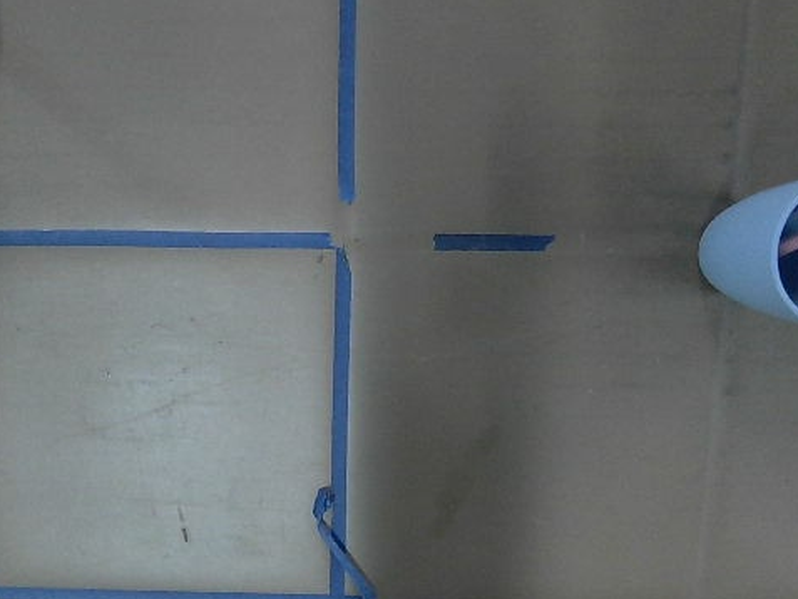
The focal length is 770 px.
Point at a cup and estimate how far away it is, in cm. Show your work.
Pixel: (767, 228)
Endpoints: (772, 188), (772, 315)
Apparent size = 315 - 188 = 127 px
Actual size ≈ 6.7 cm
Distance = focal length * actual size / apparent size = 770 * 6.7 / 127 = 40.6 cm
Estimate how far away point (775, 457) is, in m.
0.492
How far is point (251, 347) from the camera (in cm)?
49.2
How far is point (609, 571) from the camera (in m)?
0.507
